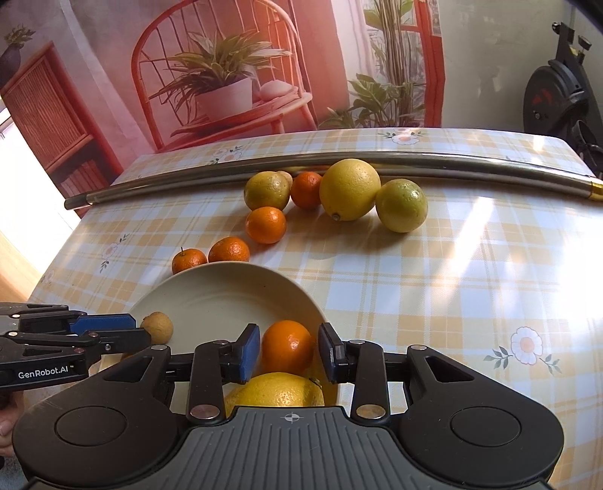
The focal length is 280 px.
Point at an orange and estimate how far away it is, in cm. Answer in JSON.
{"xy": [264, 223], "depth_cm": 25.0}
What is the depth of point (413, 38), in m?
0.56
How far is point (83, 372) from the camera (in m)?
0.12
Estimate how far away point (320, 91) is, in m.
0.65
